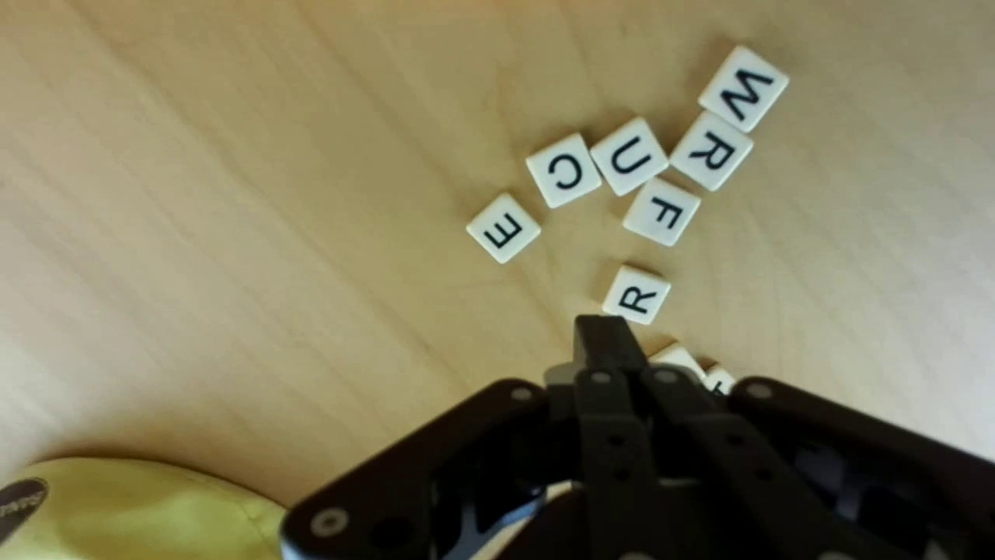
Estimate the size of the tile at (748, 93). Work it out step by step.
Actual span ≈ 1.9 cm
Edge pixels: (717, 72), (769, 108)
Span in pixels = √((769 − 717)² + (108 − 72)²) = 63 px
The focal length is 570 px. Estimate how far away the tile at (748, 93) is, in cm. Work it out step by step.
Depth = focal length × actual span / span in pixels = 570 × 1.9 / 63 = 17.2 cm
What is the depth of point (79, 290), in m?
0.213
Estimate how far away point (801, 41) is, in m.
0.163
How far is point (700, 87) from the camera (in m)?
0.170
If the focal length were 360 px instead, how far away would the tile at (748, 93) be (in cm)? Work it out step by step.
Depth = focal length × actual span / span in pixels = 360 × 1.9 / 63 = 10.9 cm
